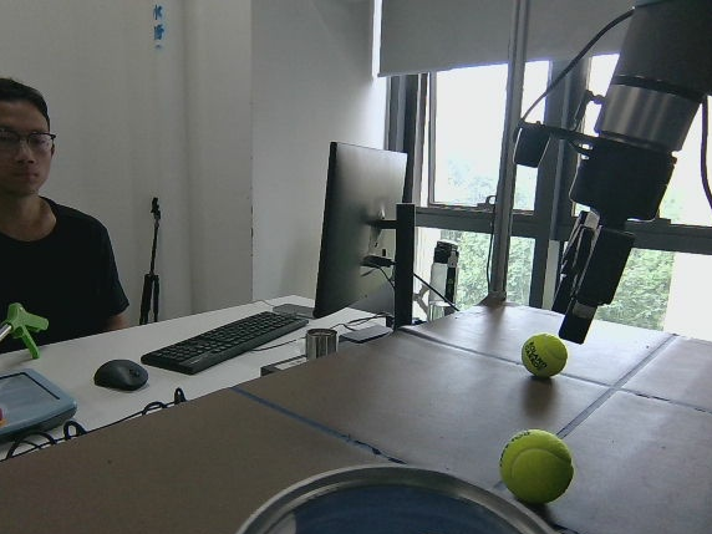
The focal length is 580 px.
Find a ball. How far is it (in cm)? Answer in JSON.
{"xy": [535, 459], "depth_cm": 52.8}
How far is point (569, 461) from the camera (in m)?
0.535
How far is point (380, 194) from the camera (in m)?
1.251
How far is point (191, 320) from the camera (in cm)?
152.1
